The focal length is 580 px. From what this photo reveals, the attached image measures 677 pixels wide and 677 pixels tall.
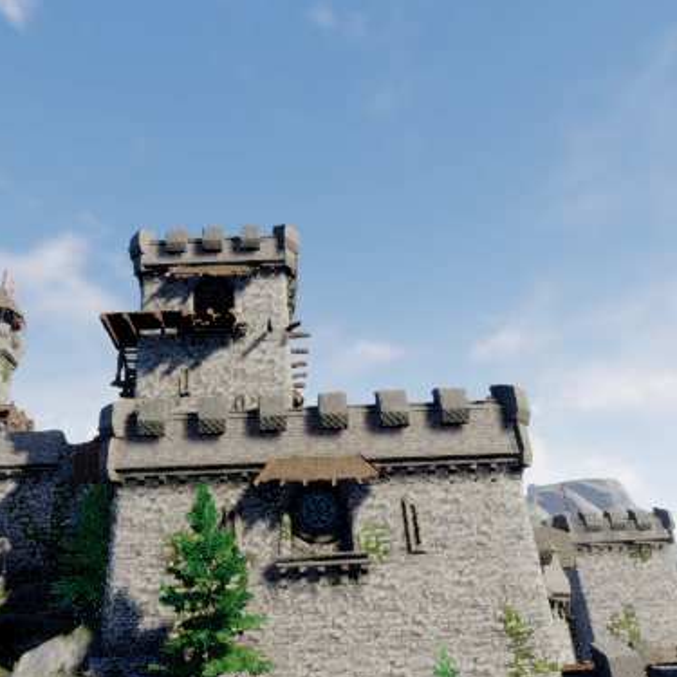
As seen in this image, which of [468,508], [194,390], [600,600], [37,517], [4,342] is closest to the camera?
[468,508]

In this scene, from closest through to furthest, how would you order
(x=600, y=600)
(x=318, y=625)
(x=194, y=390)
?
(x=318, y=625) → (x=194, y=390) → (x=600, y=600)

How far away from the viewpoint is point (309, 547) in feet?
86.5

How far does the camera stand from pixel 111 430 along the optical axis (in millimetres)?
27182

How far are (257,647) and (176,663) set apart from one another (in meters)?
4.06

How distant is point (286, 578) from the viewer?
2511 centimetres

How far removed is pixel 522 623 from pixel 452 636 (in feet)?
10.3

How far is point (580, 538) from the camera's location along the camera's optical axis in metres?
59.3

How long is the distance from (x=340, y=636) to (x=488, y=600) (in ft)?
22.1

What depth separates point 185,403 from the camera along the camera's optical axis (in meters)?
34.6

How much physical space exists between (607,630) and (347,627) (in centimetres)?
4235

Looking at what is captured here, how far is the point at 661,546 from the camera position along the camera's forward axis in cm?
5988

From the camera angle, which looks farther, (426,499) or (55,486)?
(55,486)

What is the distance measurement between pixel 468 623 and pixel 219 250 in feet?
89.4

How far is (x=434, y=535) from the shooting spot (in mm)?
26919

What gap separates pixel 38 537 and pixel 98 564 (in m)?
9.25

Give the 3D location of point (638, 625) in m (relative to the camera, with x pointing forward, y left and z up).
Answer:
(56.26, -27.71, -27.19)

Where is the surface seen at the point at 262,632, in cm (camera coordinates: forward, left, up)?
(2411, 335, -1283)

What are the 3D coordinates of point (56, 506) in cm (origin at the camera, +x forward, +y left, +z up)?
(3817, 1993, -1197)

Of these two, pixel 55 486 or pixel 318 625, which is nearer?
pixel 318 625

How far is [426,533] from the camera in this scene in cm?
2693

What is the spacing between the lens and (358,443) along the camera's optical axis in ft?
93.1
